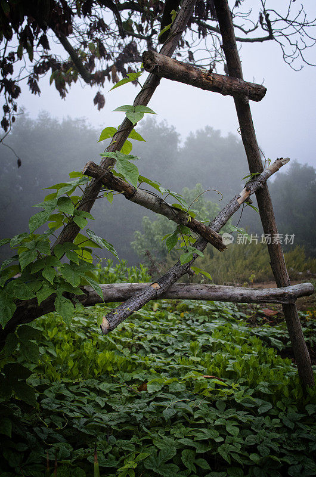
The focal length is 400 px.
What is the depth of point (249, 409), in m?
1.486
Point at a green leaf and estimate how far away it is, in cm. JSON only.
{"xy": [64, 308], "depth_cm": 110.7}
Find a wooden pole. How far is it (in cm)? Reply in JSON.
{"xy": [185, 268], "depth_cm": 142.8}
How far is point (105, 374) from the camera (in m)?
1.748
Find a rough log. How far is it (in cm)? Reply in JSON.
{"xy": [201, 292], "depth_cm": 146.6}
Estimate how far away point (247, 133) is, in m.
1.689
